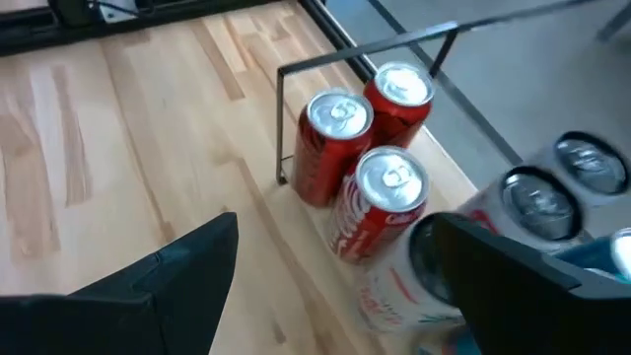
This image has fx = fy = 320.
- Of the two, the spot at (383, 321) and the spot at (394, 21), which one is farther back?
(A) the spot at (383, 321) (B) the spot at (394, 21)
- B
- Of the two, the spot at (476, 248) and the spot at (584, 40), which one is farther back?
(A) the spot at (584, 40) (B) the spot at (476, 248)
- A
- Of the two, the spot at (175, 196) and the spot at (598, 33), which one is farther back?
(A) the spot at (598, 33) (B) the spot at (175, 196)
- A
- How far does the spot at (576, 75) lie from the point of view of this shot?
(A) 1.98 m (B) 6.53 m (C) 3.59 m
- A
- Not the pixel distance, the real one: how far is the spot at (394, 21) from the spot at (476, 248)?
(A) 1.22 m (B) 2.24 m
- B
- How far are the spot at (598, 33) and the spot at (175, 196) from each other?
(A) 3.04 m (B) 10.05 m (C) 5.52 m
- A
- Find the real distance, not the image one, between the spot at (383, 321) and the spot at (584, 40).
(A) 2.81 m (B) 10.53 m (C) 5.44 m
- A
